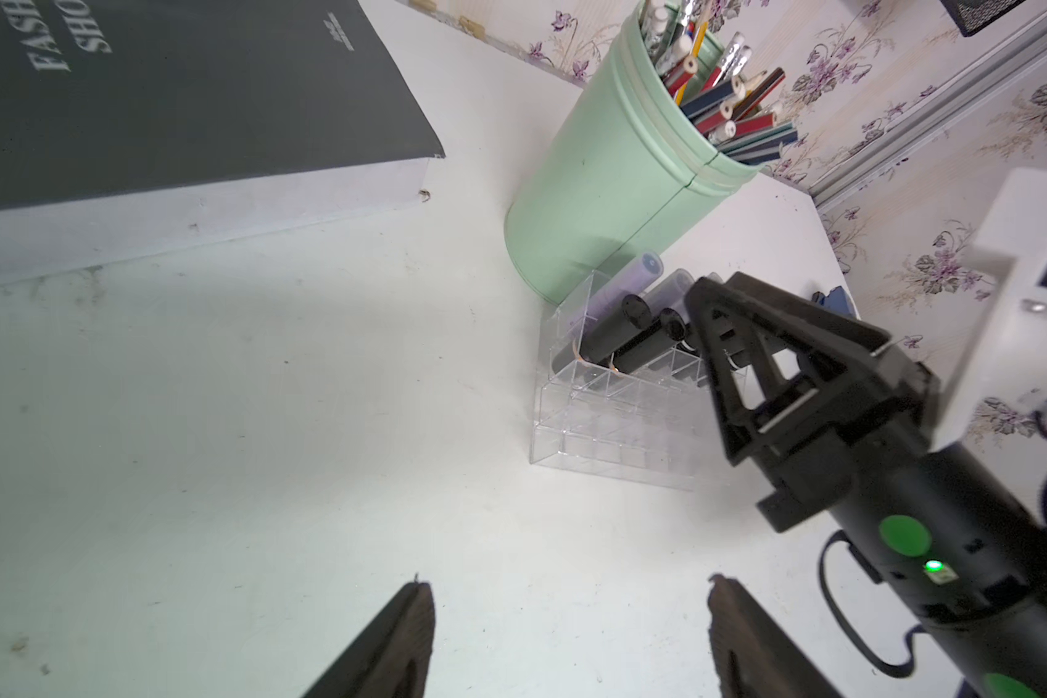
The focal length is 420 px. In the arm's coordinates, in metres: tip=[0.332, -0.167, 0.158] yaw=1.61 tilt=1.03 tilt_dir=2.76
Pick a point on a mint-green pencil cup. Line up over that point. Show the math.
Mint-green pencil cup: at (633, 176)
Going straight down, the gripper lands at: (411, 583)
Error right in the picture ≈ 0.054 m
Error up in the picture ≈ 0.179 m
Picture right, in the arm's axes = (cos(yaw), sin(yaw)) = (cos(1.61), sin(1.61)) = (-0.039, 0.999)
Picture up, in the arm's axes = (-sin(yaw), cos(yaw)) = (-0.999, -0.039)
Move = error right × picture right + error up × picture up = 0.054 × (-0.039, 0.999) + 0.179 × (-0.999, -0.039) = (-0.181, 0.047) m
New position = tip + move = (0.332, -0.167) + (-0.181, 0.047) = (0.151, -0.120) m
Distance to move = √((-0.181)² + 0.047²) = 0.187 m
Already lined up (within 0.02 m)? 0.187 ≥ 0.02, so no
